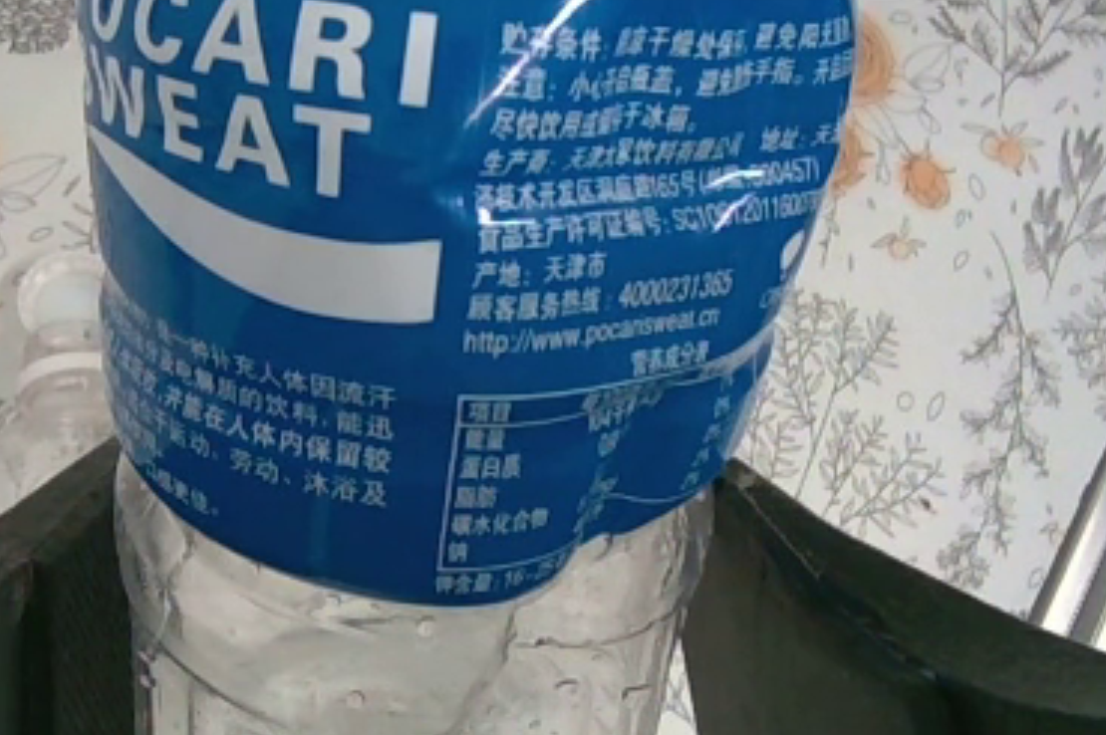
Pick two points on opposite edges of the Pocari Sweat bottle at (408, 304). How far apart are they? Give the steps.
Real size ≈ 5.4 cm
Endpoints: (106, 304), (775, 304)
Apparent size = 775 - 106 = 669 px
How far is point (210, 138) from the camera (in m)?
0.08
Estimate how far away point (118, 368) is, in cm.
10.0
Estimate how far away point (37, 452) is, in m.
0.35
